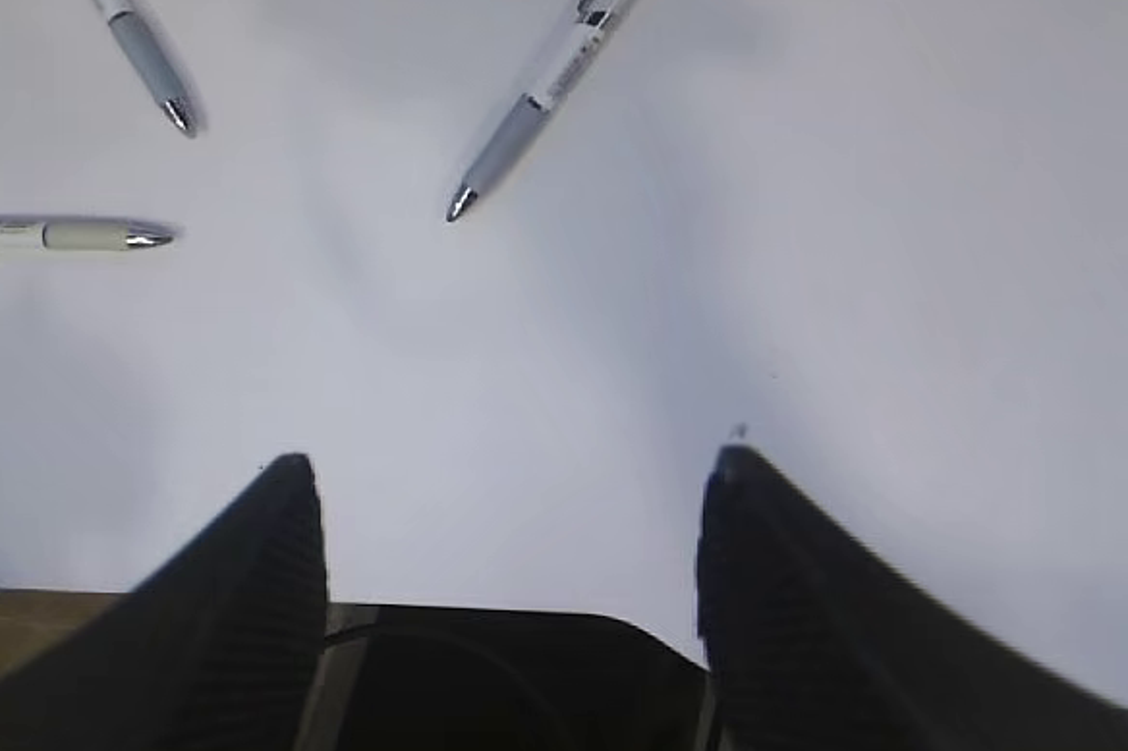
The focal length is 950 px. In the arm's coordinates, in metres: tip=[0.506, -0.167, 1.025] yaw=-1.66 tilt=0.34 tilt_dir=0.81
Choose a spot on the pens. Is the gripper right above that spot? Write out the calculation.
Pens: pixel (18, 234)
Spot straight below the gripper: (667, 214)
Gap right in the picture ≈ -0.267 m
Gap up in the picture ≈ -0.016 m
Picture right, in the arm's axes = (cos(yaw), sin(yaw)) = (cos(-1.66), sin(-1.66)) = (-0.089, -0.996)
Picture up, in the arm's axes = (-sin(yaw), cos(yaw)) = (0.996, -0.089)
Move = gap right * picture right + gap up * picture up = -0.267 * (-0.089, -0.996) + (-0.016) * (0.996, -0.089) = (0.008, 0.267) m
Target = tip + move = (0.506, -0.167) + (0.008, 0.267) = (0.514, 0.100) m
Distance to move = sqrt(0.008^2 + 0.267^2) = 0.267 m
Lined up (within 0.02 m)? 0.267 >= 0.02, so no
